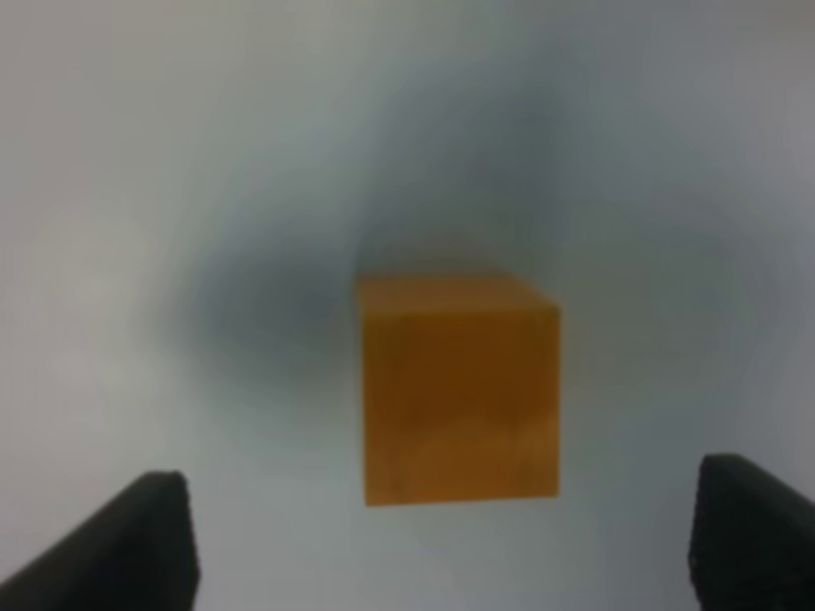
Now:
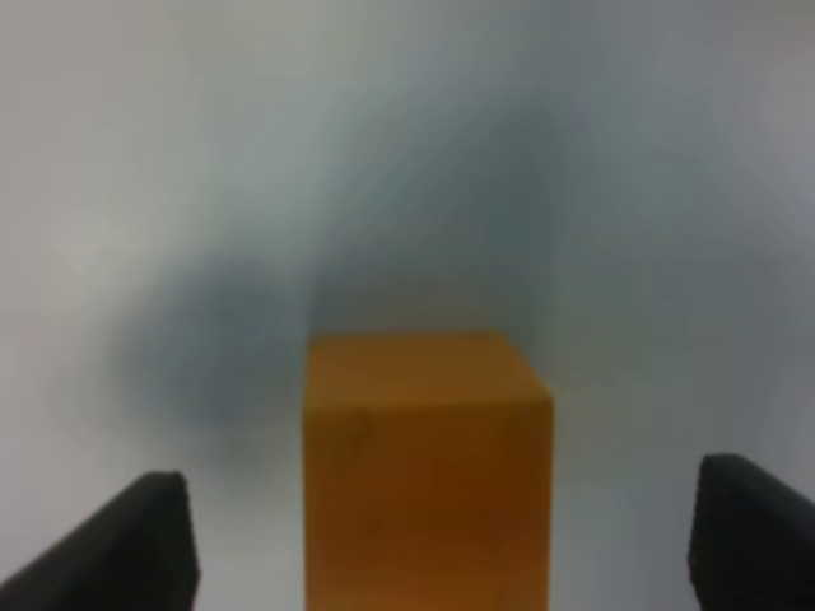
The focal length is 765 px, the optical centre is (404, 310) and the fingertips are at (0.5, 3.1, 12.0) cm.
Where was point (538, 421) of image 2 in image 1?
[547, 326]
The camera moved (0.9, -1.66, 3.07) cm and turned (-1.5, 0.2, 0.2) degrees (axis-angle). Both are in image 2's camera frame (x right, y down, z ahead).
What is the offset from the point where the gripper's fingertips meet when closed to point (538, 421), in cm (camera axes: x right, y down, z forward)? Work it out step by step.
In image 1: (547, 326)
Lens distortion: small
With the camera's turn undone = (547, 326) rotated by (1.5, -0.2, -0.2) degrees = (544, 305)
Shift in y = 305 - 421 = -116 px
Pixels from centre = 305 - 310 = -5 px
Depth = (focal length * move down - pixels from centre * move ahead) / shift = (765 * (-1.66) - (-5) * 3.07) / (-116) = (-1269.9 - (-15.35)) / (-116) = -1254.55 / (-116) = 10.8 cm
Right of the camera = (x - centre x) * depth / focal length = (538 - 404) * 10.8 / 765 = 1.9 cm
Down from the camera = (y - centre y) * depth / focal length = (421 - 310) * 10.8 / 765 = 1.6 cm
Offset = (right, down, depth) - fingertips = (1.9, 1.6, 10.8) - (0.5, 3.1, 12.0) = (1.4, -1.5, -1.2) cm
Between the fingers? no
